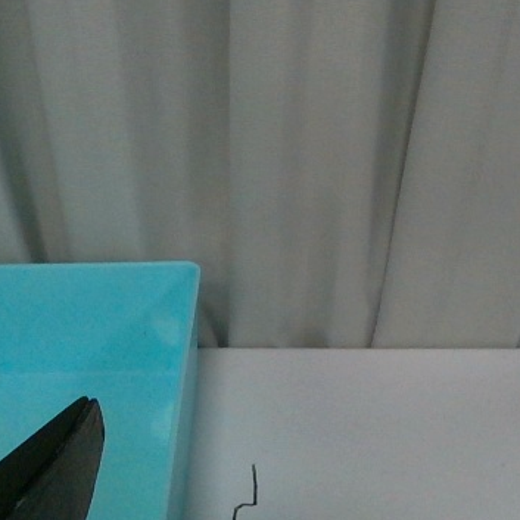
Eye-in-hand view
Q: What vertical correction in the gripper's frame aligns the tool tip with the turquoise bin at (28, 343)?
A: Down 209 mm.
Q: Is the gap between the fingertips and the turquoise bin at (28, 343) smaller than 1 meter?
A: Yes.
